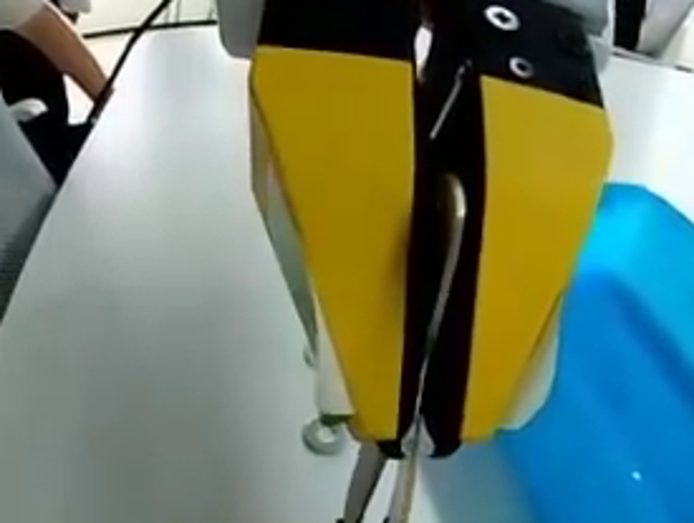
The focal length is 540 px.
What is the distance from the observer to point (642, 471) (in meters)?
0.15

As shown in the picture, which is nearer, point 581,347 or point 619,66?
point 581,347

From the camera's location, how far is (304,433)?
169mm

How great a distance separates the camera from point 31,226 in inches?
11.14

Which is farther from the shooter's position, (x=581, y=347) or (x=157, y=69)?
(x=157, y=69)

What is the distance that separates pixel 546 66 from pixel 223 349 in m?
0.16

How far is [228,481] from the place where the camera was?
0.15 m

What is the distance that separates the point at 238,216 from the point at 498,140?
0.23 metres

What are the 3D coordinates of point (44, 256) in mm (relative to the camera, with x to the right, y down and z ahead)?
(-156, -5, 244)

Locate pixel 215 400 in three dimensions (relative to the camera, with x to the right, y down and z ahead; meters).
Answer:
(-0.046, 0.048, 0.179)

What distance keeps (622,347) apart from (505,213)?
7.14 inches

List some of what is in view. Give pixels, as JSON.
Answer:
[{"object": "thin metal tweezers", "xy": [402, 491]}]

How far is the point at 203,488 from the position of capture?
5.89 inches

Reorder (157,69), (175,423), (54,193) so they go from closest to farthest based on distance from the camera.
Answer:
(175,423), (54,193), (157,69)

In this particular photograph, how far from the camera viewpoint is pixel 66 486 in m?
0.14

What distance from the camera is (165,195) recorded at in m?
0.30

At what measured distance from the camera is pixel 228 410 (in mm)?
176

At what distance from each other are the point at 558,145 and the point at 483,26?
0.87 inches
